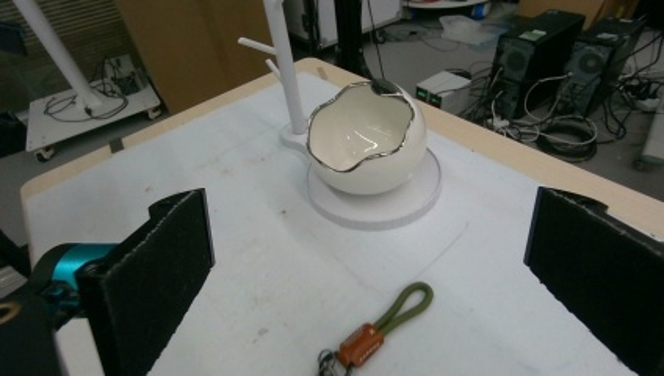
Give the depth of the surface at column 144, row 273 relative to the camera.
A. 0.22 meters
B. 0.12 meters
C. 0.06 meters
D. 0.03 meters
C. 0.06 meters

Is the surface at column 342, row 39 at a shallower depth than the surface at column 434, row 27?
A. Yes
B. No
A. Yes

camera to the surface at column 545, row 180 distance pls
A. 0.23 meters
B. 0.41 meters
B. 0.41 meters

Give the depth of the surface at column 636, row 124 relative to the camera.
A. 2.46 meters
B. 1.44 meters
B. 1.44 meters

i need the depth for the surface at column 232, row 61
A. 4.09 meters
B. 1.35 meters
C. 1.95 meters
D. 2.83 meters
C. 1.95 meters

Tell me how far into the scene the surface at column 35, row 83 sits, measured from the camera.
A. 4.06 meters
B. 7.76 meters
C. 1.11 meters
D. 2.13 meters
D. 2.13 meters

